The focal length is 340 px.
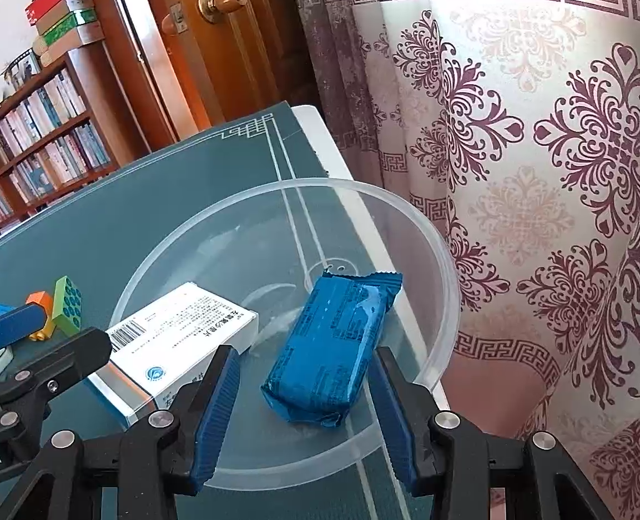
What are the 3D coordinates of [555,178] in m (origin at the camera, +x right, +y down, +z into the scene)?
(0.182, -0.062, 0.212)

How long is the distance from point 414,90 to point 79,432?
1.883 ft

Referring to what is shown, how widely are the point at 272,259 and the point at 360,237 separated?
7.0 centimetres

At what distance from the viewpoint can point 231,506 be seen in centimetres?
13.9

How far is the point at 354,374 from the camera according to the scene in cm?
15.8

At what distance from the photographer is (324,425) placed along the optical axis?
0.158m

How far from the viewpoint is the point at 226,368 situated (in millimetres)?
102

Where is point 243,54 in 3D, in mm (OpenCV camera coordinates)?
(-154, -431, 607)

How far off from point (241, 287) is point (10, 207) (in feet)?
5.990

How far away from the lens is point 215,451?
79mm

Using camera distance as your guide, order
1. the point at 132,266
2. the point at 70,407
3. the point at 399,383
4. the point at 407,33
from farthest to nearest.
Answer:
the point at 407,33 > the point at 132,266 > the point at 70,407 > the point at 399,383

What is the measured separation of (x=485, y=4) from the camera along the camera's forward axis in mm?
152

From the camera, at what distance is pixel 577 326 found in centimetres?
26.5

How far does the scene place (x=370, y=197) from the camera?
0.800 feet

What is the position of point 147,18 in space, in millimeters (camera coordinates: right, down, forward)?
(-742, -1073, 1081)

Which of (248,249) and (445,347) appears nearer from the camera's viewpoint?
(445,347)

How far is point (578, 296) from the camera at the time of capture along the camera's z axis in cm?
25.7

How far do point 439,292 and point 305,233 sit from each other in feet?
0.429

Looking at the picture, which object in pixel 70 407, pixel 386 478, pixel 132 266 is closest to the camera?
pixel 386 478

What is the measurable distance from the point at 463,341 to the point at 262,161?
32.7cm

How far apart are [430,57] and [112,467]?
0.535m

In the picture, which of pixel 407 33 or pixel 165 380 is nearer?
pixel 165 380

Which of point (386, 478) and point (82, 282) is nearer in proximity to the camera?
point (386, 478)
